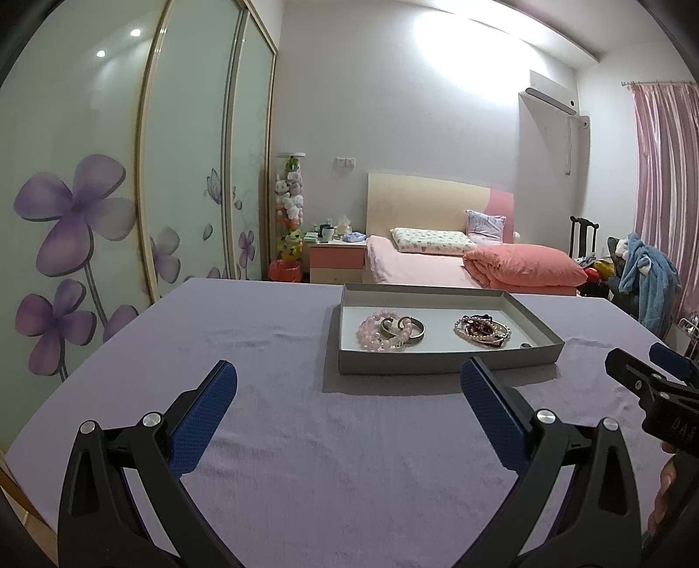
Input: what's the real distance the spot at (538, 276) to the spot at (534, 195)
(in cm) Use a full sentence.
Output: The spot at (534, 195) lies at a distance from the spot at (538, 276) of about 166.0 cm.
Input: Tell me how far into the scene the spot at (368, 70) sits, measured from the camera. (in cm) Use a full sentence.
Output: From the lens, the spot at (368, 70) is about 185.1 cm away.
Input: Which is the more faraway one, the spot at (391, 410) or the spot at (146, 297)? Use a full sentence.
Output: Between the spot at (391, 410) and the spot at (146, 297), the object deeper in the scene is the spot at (146, 297).
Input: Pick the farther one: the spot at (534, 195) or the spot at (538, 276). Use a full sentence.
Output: Given the spot at (534, 195) and the spot at (538, 276), the farther one from the lens is the spot at (534, 195).
